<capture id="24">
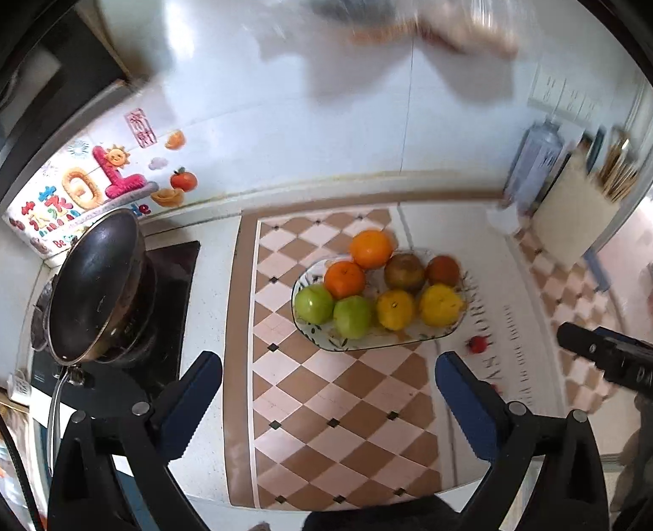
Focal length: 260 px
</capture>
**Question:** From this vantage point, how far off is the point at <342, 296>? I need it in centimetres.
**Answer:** about 37.1 cm

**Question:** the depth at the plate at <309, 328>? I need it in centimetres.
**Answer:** about 37.1 cm

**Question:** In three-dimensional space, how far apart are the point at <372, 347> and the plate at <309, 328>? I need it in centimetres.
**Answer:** about 9.5 cm

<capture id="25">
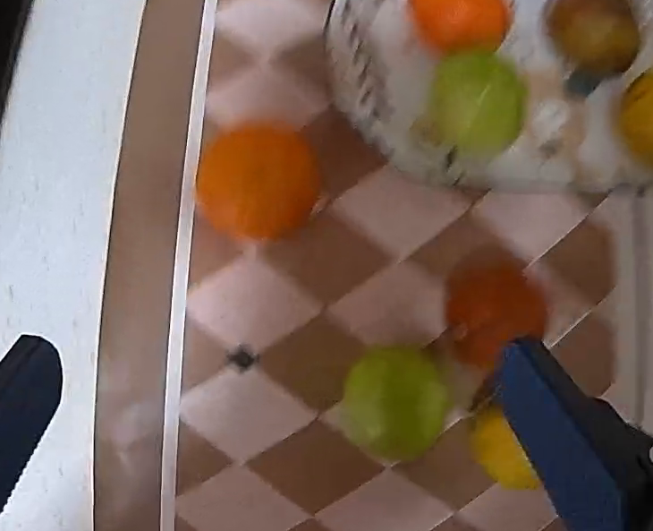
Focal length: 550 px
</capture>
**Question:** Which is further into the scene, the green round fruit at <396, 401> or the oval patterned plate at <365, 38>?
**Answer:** the oval patterned plate

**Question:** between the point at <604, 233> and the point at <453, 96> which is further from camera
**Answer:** the point at <604, 233>

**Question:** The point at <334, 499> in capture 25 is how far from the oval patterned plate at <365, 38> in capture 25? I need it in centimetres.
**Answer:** about 27.0 cm

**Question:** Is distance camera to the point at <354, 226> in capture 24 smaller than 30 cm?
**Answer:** no

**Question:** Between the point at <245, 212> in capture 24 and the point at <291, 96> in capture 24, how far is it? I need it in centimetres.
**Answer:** about 27.2 cm

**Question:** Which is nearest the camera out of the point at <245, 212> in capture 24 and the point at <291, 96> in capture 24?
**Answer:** the point at <291, 96> in capture 24

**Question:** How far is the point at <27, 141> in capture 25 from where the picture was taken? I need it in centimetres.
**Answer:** about 30.4 cm

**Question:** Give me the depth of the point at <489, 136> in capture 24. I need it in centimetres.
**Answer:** about 40.9 cm

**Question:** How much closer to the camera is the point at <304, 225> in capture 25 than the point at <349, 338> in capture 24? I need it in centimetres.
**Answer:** 5.1 cm

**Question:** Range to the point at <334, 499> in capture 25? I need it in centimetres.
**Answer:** about 29.3 cm

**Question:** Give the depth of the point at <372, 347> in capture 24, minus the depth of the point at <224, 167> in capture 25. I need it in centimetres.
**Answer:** 7.9 cm

